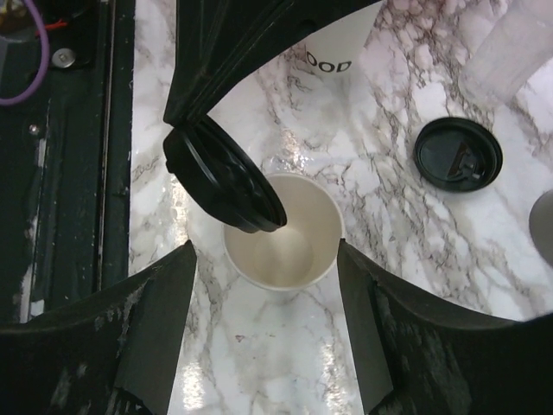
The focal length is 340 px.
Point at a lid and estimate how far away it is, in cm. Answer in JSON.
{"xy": [458, 156], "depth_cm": 37.8}
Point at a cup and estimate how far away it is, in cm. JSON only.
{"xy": [289, 258], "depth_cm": 35.0}
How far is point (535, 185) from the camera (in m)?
0.373
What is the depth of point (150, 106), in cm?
40.9
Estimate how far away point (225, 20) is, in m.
0.133
